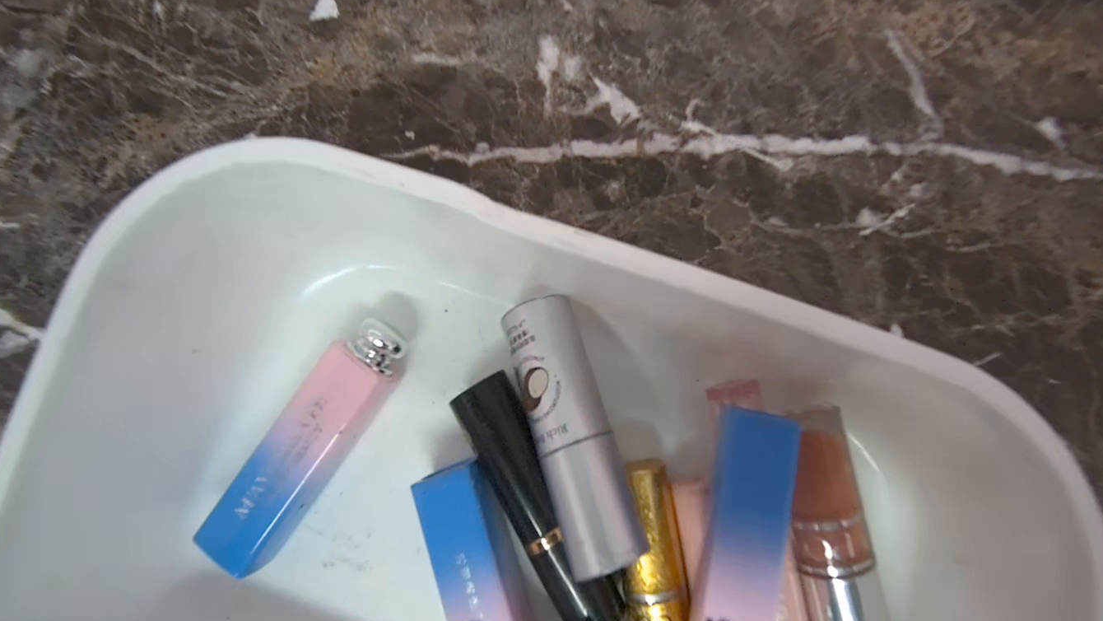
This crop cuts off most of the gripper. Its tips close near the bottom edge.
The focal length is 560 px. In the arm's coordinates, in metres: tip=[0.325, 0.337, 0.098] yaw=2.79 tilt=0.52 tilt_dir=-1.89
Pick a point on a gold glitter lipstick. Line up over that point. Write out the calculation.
Gold glitter lipstick: pixel (658, 579)
Spot straight below the gripper: (602, 507)
Error right in the picture ≈ 0.017 m
Error up in the picture ≈ -0.024 m
Picture right, in the arm's axes = (cos(yaw), sin(yaw)) = (cos(2.79), sin(2.79)) = (-0.939, 0.344)
Picture up, in the arm's axes = (-sin(yaw), cos(yaw)) = (-0.344, -0.939)
Move = error right × picture right + error up × picture up = 0.017 × (-0.939, 0.344) + (-0.024) × (-0.344, -0.939) = (-0.008, 0.028) m
Target = tip + move = (0.325, 0.337) + (-0.008, 0.028) = (0.317, 0.365) m
Distance to move = √((-0.008)² + 0.028²) = 0.029 m
Already lined up (within 0.02 m)? 0.029 ≥ 0.02, so no
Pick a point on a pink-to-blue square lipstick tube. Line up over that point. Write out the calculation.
Pink-to-blue square lipstick tube: pixel (477, 576)
Spot straight below the gripper: (602, 507)
Error right in the picture ≈ -0.037 m
Error up in the picture ≈ -0.022 m
Picture right, in the arm's axes = (cos(yaw), sin(yaw)) = (cos(2.79), sin(2.79)) = (-0.939, 0.344)
Picture up, in the arm's axes = (-sin(yaw), cos(yaw)) = (-0.344, -0.939)
Move = error right × picture right + error up × picture up = -0.037 × (-0.939, 0.344) + (-0.022) × (-0.344, -0.939) = (0.042, 0.008) m
Target = tip + move = (0.325, 0.337) + (0.042, 0.008) = (0.367, 0.345) m
Distance to move = √(0.042² + 0.008²) = 0.043 m
Already lined up (within 0.02 m)? 0.043 ≥ 0.02, so no
